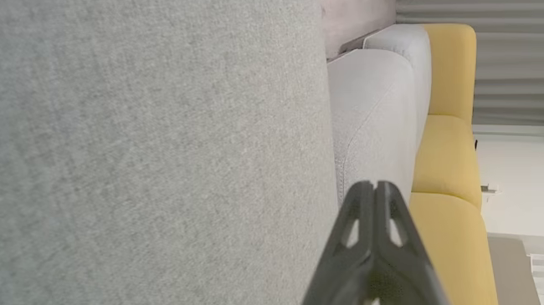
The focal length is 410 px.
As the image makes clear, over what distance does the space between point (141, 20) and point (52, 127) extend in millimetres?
52

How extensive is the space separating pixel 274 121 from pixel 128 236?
130 mm

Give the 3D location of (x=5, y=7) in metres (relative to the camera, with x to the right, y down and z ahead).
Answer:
(-0.065, -0.036, 0.118)

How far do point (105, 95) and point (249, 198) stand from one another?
0.11 metres

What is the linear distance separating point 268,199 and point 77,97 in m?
0.14

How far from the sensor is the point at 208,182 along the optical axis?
0.20 meters

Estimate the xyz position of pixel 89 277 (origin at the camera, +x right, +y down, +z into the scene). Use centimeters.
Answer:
(-5.6, 4.0, 14.3)

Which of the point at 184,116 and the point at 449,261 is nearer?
the point at 184,116

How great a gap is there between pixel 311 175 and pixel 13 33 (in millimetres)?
243

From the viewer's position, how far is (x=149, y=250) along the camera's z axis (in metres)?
0.17

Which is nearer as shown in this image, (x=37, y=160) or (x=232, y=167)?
(x=37, y=160)

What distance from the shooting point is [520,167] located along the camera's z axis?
2.48 m

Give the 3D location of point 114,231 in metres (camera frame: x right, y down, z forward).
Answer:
(-0.051, 0.027, 0.151)

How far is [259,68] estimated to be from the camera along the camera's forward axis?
0.24m

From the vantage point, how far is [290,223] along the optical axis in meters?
0.29

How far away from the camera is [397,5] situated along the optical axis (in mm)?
3377

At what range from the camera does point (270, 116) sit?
0.26 metres

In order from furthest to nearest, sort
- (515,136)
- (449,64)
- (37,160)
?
(515,136) → (449,64) → (37,160)

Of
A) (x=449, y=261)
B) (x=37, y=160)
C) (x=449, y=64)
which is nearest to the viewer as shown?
(x=37, y=160)

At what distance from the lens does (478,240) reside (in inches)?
53.11

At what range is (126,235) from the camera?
0.16 meters

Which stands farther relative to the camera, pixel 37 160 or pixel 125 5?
pixel 125 5

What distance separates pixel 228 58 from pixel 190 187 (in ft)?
0.22
